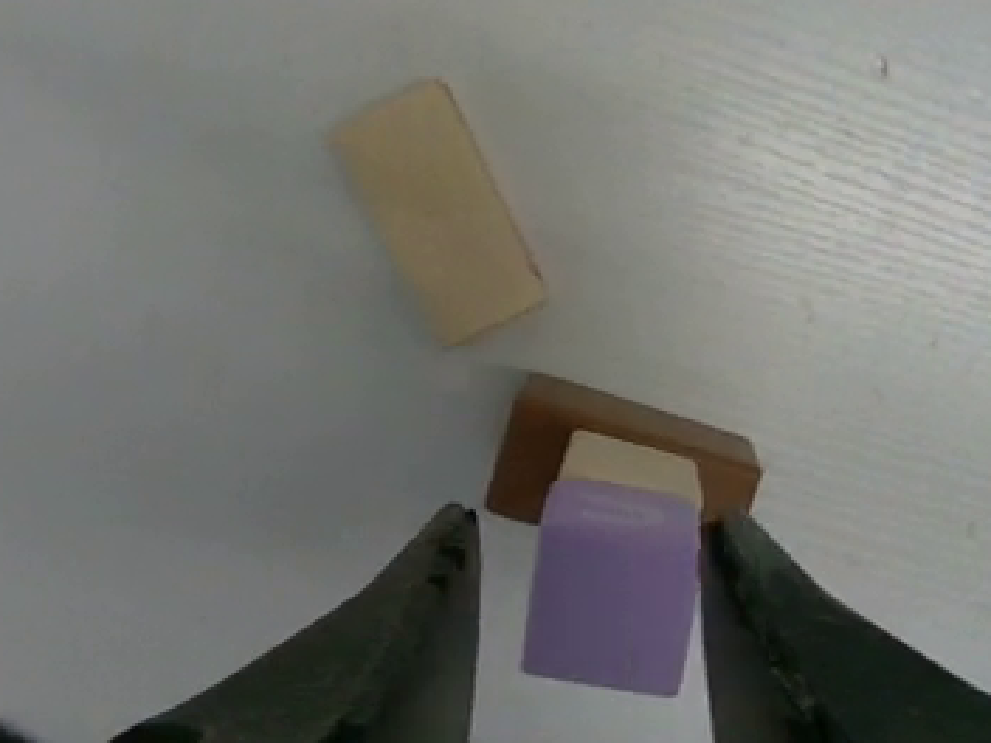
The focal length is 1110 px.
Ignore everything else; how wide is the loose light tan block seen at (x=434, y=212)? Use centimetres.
Somewhere near 3.0 centimetres.
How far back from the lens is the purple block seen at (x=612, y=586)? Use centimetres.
It's 19.7 centimetres away.
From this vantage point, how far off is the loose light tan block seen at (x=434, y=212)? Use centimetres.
It's about 26.2 centimetres away.
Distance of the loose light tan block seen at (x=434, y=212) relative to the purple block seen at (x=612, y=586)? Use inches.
roughly 4.2 inches
